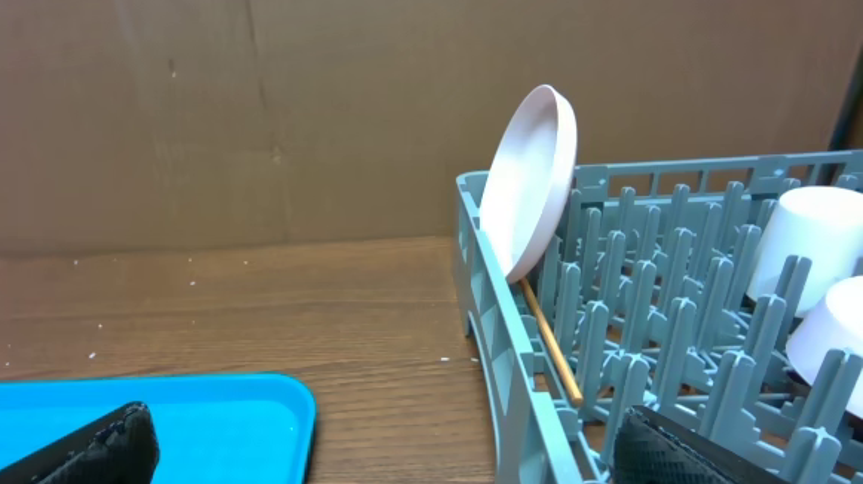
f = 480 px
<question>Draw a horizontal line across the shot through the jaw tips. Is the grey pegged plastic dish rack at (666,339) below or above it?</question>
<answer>above</answer>
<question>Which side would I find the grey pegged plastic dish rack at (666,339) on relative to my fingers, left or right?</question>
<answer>right</answer>
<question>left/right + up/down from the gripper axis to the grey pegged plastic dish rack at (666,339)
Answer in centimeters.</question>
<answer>right: 17.8 and down: 10.4</answer>
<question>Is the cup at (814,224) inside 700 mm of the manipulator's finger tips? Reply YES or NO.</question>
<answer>YES</answer>
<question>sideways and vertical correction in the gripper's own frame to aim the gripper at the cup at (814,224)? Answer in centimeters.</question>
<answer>right: 31.0 and down: 5.3</answer>
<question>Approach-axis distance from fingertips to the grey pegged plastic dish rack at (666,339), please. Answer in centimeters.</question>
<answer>18.3</answer>
